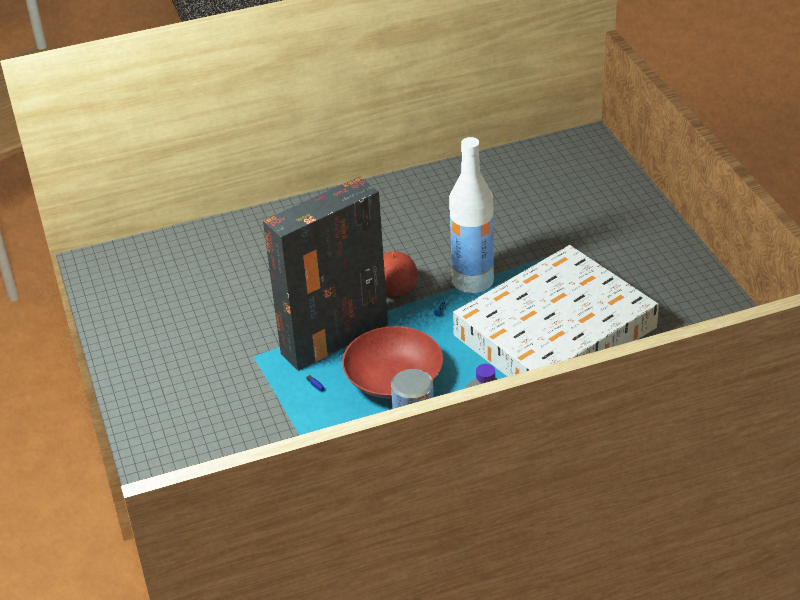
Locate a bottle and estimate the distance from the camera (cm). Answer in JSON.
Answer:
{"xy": [471, 225], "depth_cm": 256.5}

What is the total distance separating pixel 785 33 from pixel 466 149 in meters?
2.71

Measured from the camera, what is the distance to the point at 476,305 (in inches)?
100.53

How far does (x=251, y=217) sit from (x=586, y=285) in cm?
68.9

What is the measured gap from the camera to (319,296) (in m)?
2.46

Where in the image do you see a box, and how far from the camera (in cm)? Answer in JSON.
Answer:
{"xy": [327, 271], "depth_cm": 244.4}

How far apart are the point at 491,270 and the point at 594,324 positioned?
244 mm

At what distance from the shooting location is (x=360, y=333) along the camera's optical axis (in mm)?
2576

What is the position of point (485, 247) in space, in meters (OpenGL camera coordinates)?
(0.150, 0.092, -2.606)

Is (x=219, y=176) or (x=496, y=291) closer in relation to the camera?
(x=496, y=291)

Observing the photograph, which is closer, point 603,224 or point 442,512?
point 442,512

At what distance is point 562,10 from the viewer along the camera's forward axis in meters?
2.86

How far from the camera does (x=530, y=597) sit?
211.7 cm

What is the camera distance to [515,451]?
1.91 m

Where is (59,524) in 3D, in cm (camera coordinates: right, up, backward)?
(-77.9, -51.4, -339.1)

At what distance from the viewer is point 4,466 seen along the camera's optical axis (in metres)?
3.54

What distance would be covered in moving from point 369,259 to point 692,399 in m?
0.71

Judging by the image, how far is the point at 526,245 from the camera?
2.76 meters

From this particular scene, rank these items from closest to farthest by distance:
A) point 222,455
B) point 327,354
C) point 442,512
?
point 442,512 < point 222,455 < point 327,354
